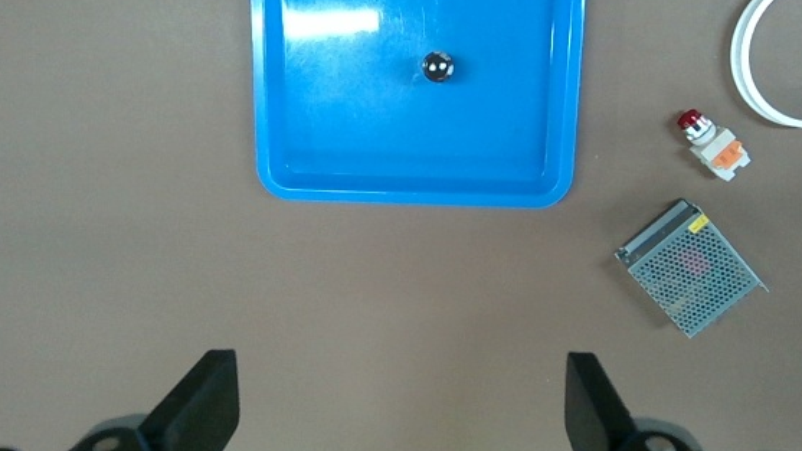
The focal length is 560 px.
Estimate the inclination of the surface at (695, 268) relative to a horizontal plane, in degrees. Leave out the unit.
2

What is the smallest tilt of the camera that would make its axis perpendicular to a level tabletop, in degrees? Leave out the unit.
17

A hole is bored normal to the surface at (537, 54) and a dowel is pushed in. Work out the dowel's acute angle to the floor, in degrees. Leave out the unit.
90

